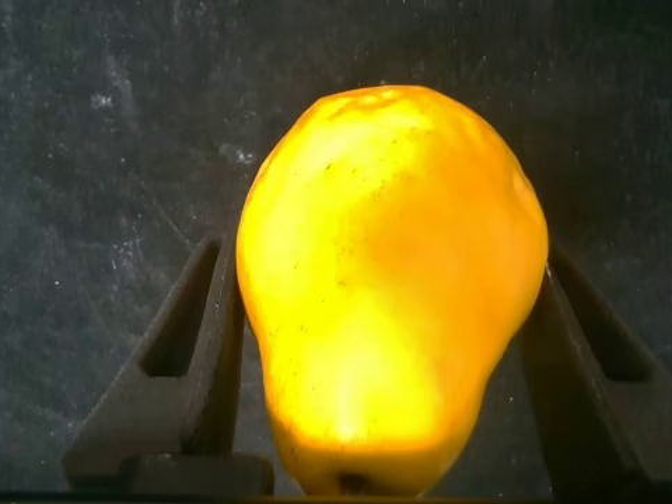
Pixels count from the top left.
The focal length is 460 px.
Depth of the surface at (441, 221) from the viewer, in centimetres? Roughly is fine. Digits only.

7

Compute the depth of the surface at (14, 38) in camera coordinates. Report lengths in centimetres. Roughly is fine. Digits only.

11

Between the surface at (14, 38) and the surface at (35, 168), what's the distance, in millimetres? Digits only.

32

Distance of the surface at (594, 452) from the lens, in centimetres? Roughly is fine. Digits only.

8

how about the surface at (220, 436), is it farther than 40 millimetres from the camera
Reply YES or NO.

YES.

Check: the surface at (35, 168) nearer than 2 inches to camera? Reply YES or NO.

NO.

